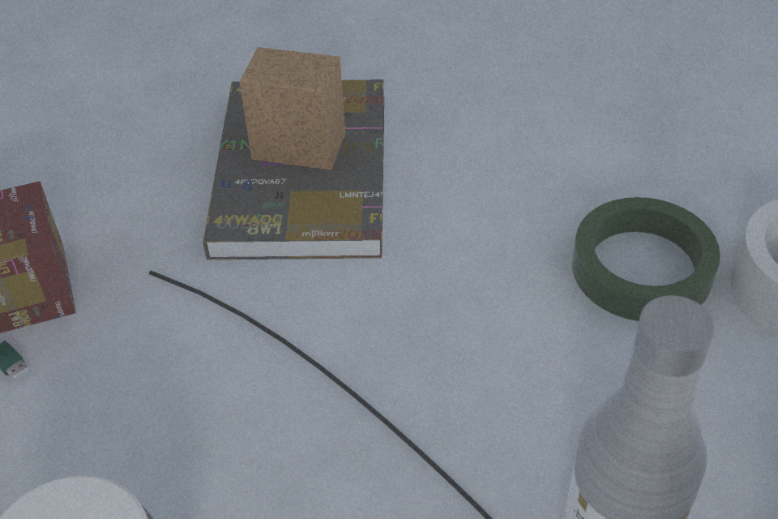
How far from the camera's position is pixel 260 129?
804 millimetres

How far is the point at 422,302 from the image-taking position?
2.462 feet

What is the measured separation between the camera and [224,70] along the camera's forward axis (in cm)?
94.4

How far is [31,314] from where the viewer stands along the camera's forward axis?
0.74m

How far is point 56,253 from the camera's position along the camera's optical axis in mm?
721

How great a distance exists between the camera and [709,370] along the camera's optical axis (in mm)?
703

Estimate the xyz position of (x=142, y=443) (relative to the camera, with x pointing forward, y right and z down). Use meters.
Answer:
(0.674, -0.158, 0.118)

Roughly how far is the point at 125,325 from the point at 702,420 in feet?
1.30

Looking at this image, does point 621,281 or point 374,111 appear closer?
point 621,281

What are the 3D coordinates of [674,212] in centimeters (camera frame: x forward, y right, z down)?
(77.2, 21.0, -3.4)

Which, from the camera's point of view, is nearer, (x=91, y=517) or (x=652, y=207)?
(x=91, y=517)

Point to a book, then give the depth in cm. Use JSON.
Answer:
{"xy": [298, 195], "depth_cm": 80.1}

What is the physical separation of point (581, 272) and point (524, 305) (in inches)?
1.82

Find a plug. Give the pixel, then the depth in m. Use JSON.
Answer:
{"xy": [11, 361], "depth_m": 0.710}

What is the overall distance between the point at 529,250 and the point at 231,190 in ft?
0.76

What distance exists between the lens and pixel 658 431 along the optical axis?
462mm

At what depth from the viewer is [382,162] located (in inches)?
32.44

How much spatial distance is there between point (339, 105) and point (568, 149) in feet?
0.63

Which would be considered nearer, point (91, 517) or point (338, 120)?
point (91, 517)
